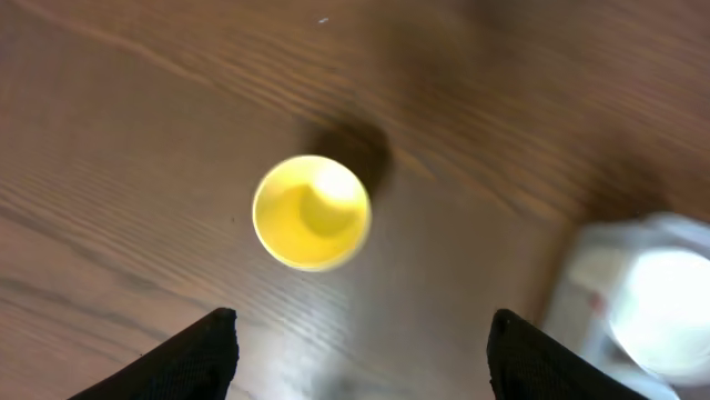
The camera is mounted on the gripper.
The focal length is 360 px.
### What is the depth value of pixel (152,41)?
334 mm

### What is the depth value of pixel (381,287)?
321 mm

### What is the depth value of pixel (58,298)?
339 mm

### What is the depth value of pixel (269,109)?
327 mm

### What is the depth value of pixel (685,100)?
304 mm

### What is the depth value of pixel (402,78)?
320 mm

